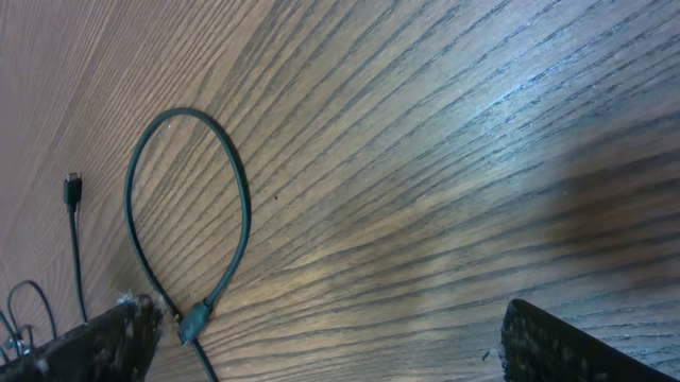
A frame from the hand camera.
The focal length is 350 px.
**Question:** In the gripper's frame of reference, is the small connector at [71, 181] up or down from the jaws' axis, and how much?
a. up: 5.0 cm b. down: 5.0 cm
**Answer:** b

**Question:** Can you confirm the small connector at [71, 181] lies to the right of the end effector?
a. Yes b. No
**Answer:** b

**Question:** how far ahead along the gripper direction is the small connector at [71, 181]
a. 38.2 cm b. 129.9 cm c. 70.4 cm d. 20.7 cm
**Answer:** d

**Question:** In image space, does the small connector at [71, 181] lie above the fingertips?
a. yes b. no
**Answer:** a

